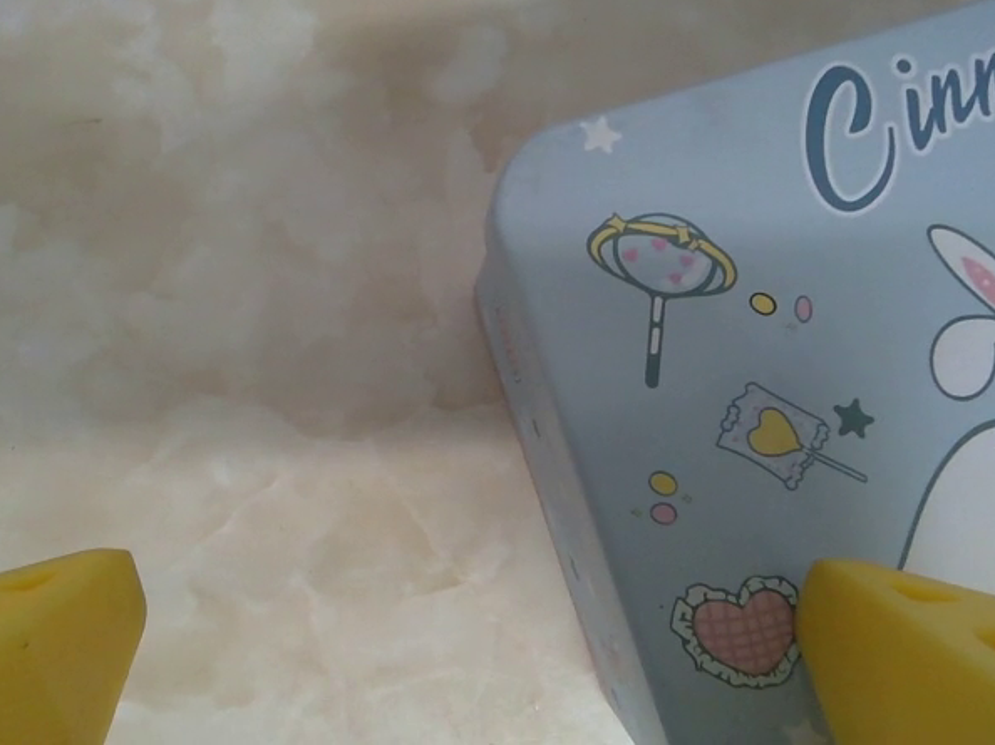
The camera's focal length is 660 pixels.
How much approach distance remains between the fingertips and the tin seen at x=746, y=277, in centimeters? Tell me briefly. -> 2.3 cm or so.
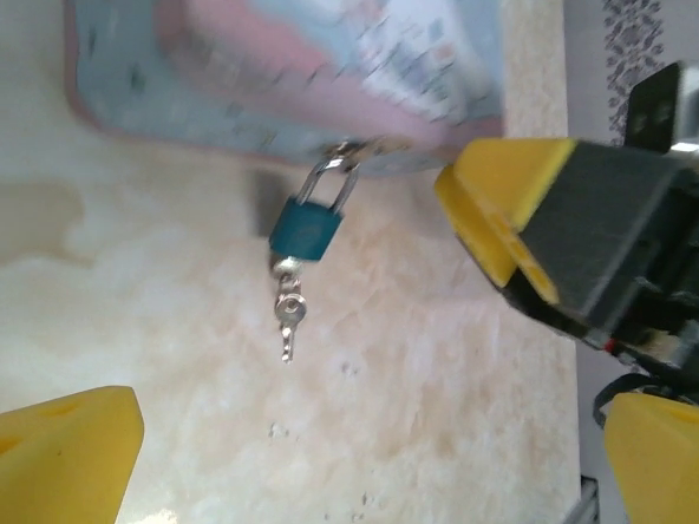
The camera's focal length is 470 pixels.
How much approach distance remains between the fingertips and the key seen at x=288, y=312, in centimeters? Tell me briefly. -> 10.8 cm or so.
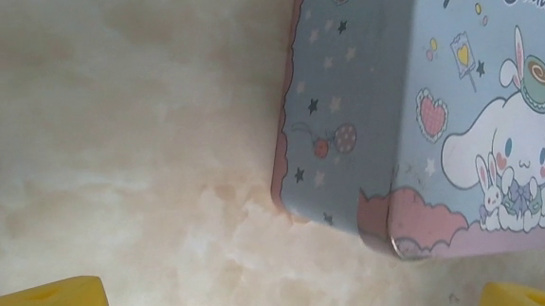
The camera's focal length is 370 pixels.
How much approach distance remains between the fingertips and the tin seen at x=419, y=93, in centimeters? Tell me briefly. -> 5.0 cm or so.
